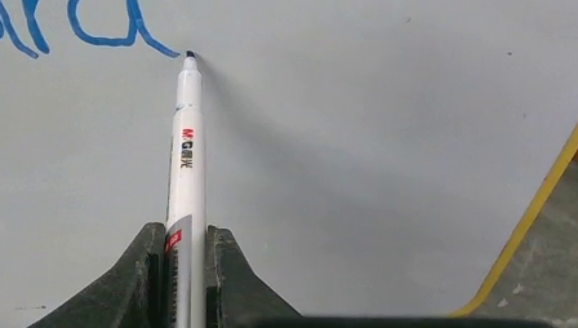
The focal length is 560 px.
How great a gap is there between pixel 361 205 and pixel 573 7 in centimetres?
11.1

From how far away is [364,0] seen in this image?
0.195m

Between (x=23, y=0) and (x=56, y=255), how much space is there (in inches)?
4.75

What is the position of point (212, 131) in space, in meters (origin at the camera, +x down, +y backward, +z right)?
(-0.013, -0.216, -0.030)

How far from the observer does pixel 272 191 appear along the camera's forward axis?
243 mm

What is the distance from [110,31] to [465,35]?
0.126 m

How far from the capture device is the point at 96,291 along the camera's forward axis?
9.8 centimetres

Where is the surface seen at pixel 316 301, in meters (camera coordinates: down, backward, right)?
(0.073, -0.301, 0.014)

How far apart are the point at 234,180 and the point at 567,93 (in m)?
0.138

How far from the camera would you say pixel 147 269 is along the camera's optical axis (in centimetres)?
11.1

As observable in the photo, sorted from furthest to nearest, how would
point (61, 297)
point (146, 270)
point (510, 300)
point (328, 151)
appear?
point (510, 300) → point (61, 297) → point (328, 151) → point (146, 270)

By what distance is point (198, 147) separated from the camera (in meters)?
0.153

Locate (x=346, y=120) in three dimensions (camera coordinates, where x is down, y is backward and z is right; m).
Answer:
(-0.017, -0.226, 0.022)

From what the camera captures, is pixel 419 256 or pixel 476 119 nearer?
pixel 476 119

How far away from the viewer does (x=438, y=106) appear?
231 mm

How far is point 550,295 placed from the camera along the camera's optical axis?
1.268ft

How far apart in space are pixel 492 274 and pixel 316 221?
0.114 meters

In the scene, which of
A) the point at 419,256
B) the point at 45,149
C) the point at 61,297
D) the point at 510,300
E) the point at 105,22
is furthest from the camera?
the point at 510,300

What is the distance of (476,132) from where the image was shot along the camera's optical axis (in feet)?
0.800

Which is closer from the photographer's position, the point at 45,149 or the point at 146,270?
the point at 146,270

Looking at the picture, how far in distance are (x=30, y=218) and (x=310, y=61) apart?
134mm

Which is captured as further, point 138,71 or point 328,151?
point 328,151

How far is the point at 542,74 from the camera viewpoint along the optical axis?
0.758ft
